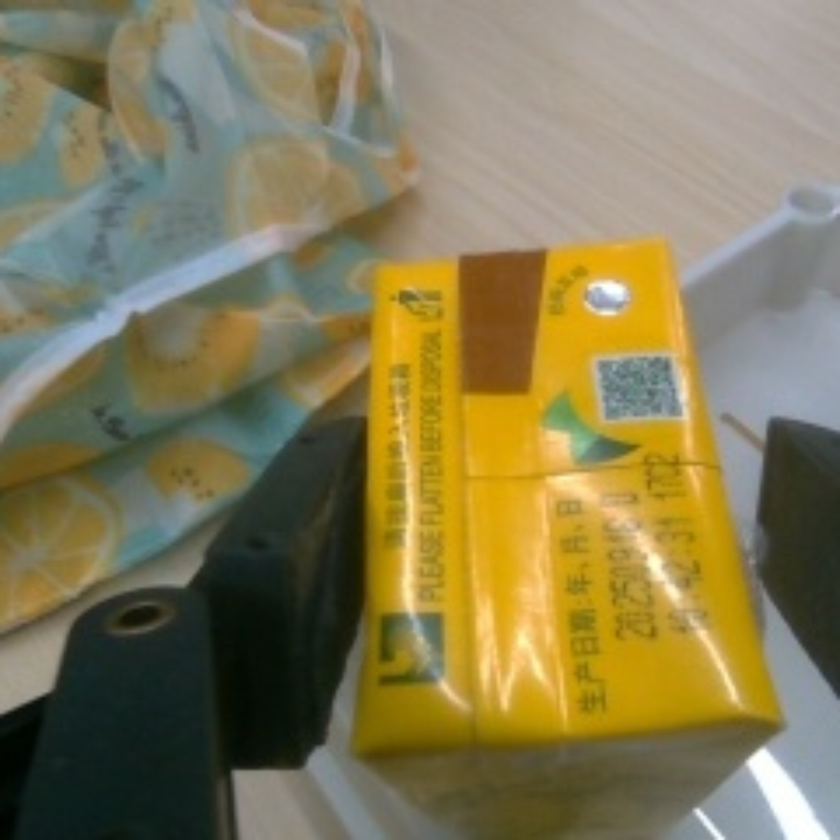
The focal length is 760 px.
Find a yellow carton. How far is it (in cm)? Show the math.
Position in the image: (565, 694)
Edge pixels: (369, 539), (733, 539)
Size in pixels = 733 − 369 = 364 px
Physical size ≈ 3.6 cm
Depth = focal length × physical size / size in pixels = 760 × 3.6 / 364 = 7.5 cm
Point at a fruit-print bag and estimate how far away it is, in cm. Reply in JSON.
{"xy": [61, 176], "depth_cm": 23.9}
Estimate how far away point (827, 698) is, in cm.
17.6
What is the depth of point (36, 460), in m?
0.19
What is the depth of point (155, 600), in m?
0.07
